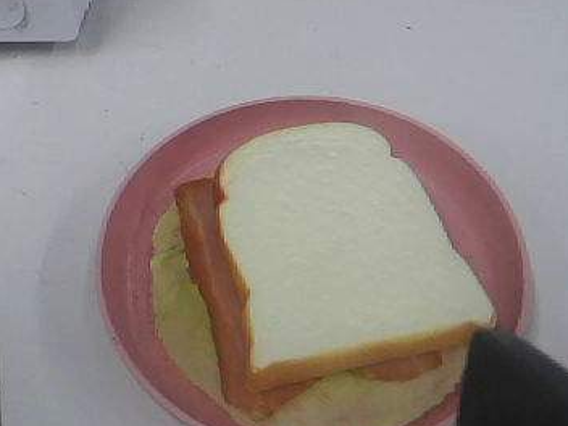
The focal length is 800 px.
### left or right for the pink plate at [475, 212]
The pink plate at [475, 212]? right.

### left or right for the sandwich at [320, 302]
The sandwich at [320, 302]? right.

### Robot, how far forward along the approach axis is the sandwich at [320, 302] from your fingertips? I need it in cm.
The sandwich at [320, 302] is 20.4 centimeters ahead.

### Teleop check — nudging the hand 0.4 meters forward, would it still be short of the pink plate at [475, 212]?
No

